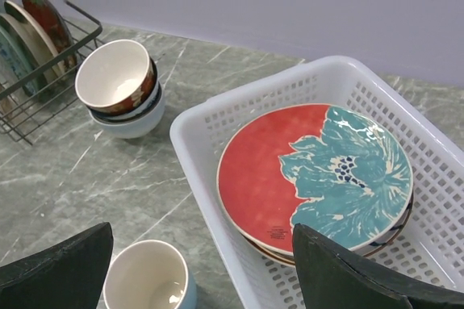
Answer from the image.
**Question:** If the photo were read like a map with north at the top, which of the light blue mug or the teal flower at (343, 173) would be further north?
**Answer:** The teal flower.

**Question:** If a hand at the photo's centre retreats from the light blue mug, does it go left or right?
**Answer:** Right.

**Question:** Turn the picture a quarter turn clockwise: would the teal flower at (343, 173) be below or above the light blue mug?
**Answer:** Below.

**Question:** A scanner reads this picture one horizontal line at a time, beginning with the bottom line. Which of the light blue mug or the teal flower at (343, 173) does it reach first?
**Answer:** The light blue mug.

